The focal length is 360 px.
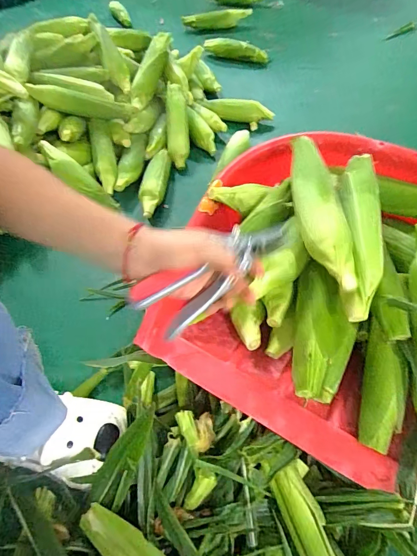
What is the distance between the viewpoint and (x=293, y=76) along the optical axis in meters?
1.188

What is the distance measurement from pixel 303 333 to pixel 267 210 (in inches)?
7.11

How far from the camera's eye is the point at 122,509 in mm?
460

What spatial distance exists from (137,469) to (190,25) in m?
1.529

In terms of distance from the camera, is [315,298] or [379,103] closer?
[315,298]

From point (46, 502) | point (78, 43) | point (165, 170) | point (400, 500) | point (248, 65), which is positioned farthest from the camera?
point (248, 65)

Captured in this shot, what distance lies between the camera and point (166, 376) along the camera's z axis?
1.995ft

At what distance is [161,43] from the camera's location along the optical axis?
38.94 inches

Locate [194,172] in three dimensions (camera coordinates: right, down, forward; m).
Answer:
(-0.035, -0.273, 0.930)

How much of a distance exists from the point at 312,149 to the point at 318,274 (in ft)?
0.593

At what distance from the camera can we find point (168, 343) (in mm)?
507

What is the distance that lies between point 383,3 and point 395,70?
0.611 metres

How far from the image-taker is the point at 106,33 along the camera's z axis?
970 millimetres

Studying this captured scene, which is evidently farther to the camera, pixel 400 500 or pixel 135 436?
pixel 135 436

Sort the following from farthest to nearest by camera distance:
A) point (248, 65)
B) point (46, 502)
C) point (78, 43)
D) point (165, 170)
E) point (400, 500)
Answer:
point (248, 65) > point (78, 43) > point (165, 170) > point (46, 502) > point (400, 500)

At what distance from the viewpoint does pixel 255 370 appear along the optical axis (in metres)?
0.503

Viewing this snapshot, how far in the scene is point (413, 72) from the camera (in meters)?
1.131

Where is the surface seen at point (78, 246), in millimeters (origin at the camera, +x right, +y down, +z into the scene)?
(-133, -32, 367)

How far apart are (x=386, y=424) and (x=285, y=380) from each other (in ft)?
0.428

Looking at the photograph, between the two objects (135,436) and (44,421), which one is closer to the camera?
(44,421)

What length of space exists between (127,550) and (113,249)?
1.090ft

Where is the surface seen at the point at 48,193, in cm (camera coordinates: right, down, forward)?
(-15.4, -8.2, 34.7)

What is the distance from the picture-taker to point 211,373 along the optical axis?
19.09 inches
